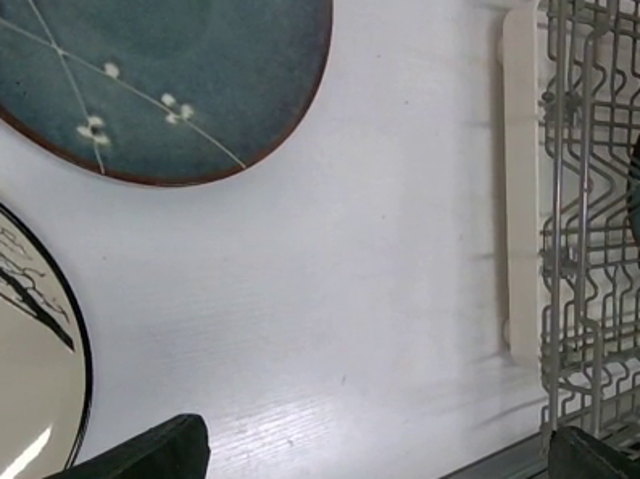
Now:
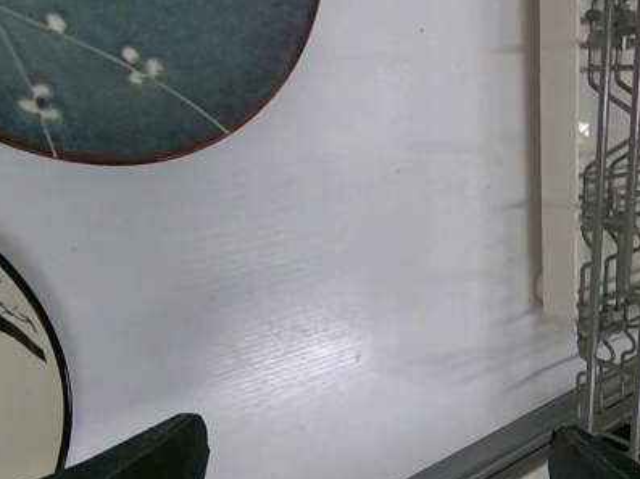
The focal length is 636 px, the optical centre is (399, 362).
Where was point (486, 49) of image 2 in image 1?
[459, 122]
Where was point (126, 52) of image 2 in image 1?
[165, 97]
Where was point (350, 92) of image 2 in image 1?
[345, 148]
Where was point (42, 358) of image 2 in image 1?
[71, 347]
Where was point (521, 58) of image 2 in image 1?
[489, 132]
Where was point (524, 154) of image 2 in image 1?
[492, 213]
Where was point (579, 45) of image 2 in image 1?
[537, 123]
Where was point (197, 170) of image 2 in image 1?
[214, 200]
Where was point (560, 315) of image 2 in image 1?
[525, 355]
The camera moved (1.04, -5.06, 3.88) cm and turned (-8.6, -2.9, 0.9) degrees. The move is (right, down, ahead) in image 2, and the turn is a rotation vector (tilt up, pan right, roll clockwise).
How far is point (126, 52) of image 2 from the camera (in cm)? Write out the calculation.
Match in image 1: (165, 97)
Lens distortion: small
Without the rotation = (165, 97) rotated by (8.6, 2.9, -0.9) degrees = (179, -13)
Parallax in y = -13 - 52 = -65 px
Pixels from centre = -13 - 362 = -375 px
Depth = (focal length * move down - pixels from centre * move ahead) / parallax = (636 * (-5.06) - (-375) * 3.88) / (-65) = (-3218.16 - (-1455)) / (-65) = -1763.16 / (-65) = 27.1 cm
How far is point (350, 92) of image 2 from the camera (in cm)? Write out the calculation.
Match in image 1: (345, 148)
Lens distortion: small
Without the rotation = (345, 148) rotated by (8.6, 2.9, -0.9) degrees = (371, 37)
Parallax in y = 37 - 92 = -55 px
Pixels from centre = 37 - 362 = -325 px
Depth = (focal length * move down - pixels from centre * move ahead) / parallax = (636 * (-5.06) - (-325) * 3.88) / (-55) = (-3218.16 - (-1261)) / (-55) = -1957.16 / (-55) = 35.6 cm
